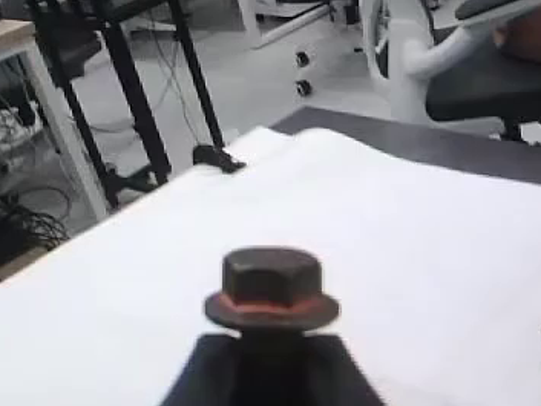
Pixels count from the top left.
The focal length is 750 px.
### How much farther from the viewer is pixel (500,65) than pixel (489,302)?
Something like 44.8 in.

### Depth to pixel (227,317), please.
Around 4.3 in.

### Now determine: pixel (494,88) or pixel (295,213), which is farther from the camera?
Pixel (494,88) is deeper.

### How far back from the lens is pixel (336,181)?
Around 27.5 in.

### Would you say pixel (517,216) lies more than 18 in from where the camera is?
Yes.

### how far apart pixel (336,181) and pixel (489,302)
Around 9.2 in, point to point.

